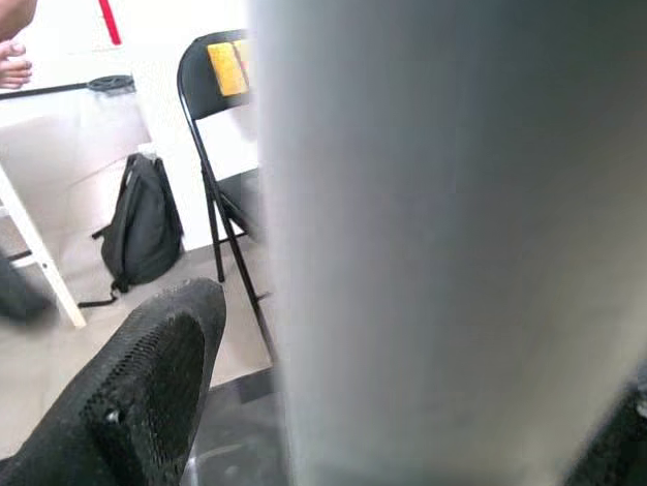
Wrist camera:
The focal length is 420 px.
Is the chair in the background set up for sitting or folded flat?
It is unfolded and set up for sitting.
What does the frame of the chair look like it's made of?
Black-painted metal
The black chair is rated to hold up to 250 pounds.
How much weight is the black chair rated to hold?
It is rated to hold up to 250 pounds.
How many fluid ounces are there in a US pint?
16 fluid ounces
camera-to-point at (195, 401) minus camera-to-pale leg near (448, 233), in m? Roughly is fine. Leave out the unit.
0.03
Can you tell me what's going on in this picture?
A smooth grey object fills much of the view between dark gripper fingers, with a black chair, a black backpack and part of a person's hand in the background.
